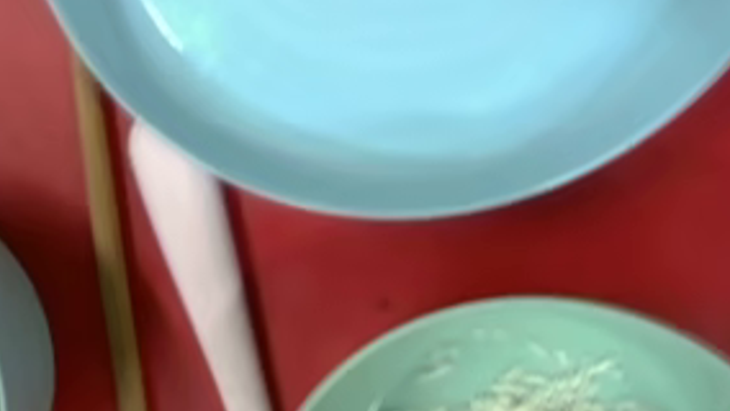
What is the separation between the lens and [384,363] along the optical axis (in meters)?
0.198

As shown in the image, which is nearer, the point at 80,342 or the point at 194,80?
the point at 194,80

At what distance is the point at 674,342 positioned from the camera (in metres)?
0.178

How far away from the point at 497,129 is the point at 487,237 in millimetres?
28

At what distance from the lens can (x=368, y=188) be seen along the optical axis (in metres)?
0.202

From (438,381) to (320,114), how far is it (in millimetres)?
73

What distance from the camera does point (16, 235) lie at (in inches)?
9.19

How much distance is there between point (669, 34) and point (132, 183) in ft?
0.454

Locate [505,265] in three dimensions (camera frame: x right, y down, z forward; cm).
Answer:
(3.5, 1.6, 21.5)

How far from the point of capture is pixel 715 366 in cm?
17.7

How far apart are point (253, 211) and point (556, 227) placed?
7.8 centimetres

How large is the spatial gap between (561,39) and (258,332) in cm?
10.8

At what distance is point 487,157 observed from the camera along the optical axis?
7.93 inches

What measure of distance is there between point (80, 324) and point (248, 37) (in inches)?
3.75

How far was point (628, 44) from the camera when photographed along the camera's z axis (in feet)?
0.646

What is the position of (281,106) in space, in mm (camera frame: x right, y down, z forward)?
(-22, -25, 213)

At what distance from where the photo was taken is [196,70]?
0.214m

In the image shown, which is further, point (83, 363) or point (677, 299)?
point (83, 363)

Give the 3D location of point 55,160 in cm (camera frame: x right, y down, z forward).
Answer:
(-8.7, -1.3, 22.9)

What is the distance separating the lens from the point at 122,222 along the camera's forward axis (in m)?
0.227
